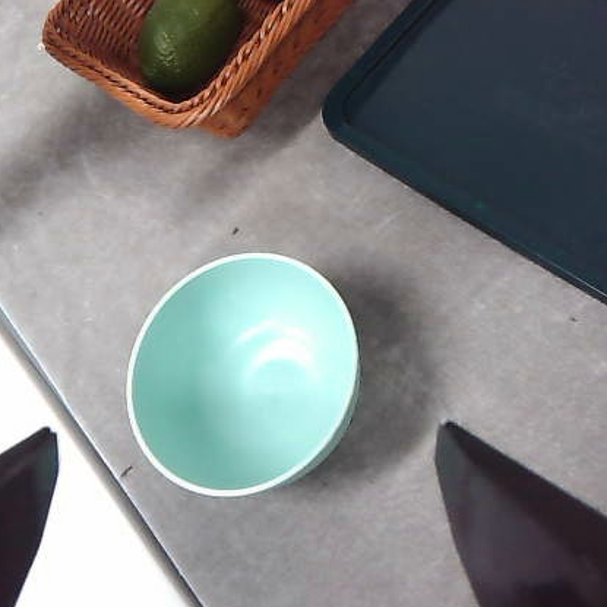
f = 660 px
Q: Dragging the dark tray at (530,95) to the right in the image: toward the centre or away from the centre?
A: Away from the centre
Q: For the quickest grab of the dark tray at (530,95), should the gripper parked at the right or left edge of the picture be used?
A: Right
